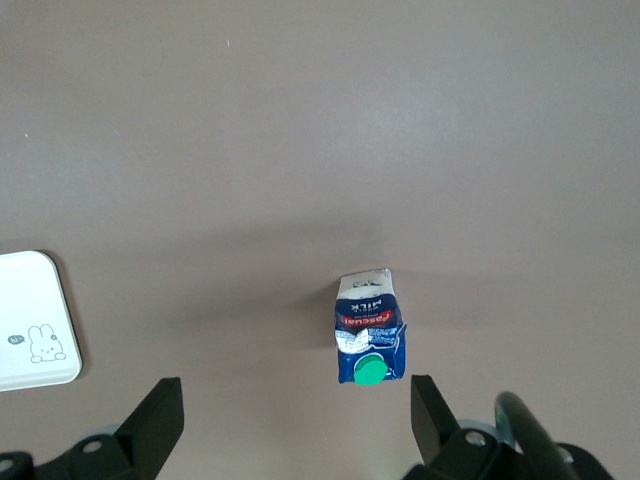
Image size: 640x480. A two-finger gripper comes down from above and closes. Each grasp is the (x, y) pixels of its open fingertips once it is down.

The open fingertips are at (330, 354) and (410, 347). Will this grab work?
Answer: Yes

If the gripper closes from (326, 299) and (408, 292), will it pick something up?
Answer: No

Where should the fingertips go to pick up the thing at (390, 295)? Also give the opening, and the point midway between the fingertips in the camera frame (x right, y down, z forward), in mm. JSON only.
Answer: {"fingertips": [[327, 347], [411, 344]], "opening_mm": 87, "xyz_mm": [49, 110, 405]}

